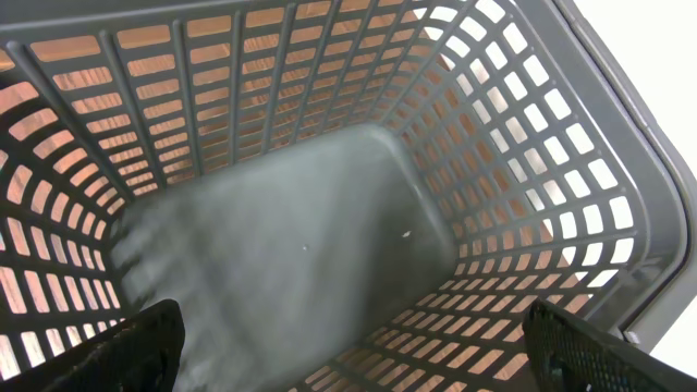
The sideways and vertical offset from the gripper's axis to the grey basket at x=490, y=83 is 13.5cm right and 2.1cm up.
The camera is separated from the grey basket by 34.1cm.
